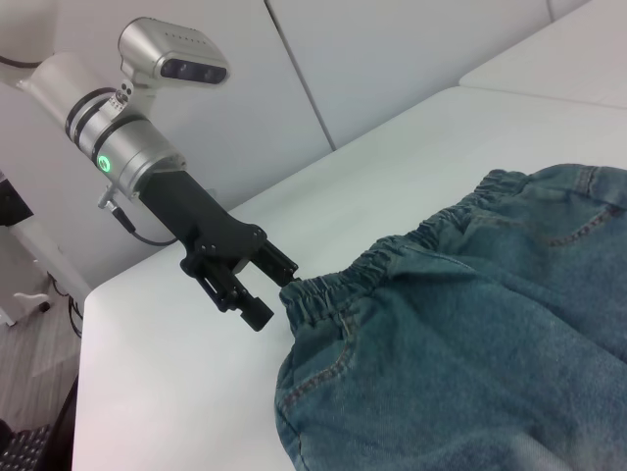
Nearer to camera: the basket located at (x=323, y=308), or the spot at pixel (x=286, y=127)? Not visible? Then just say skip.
skip
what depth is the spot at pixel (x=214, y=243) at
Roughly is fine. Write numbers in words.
seventeen inches
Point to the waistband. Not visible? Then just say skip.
(x=392, y=260)
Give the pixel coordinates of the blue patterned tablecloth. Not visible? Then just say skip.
skip
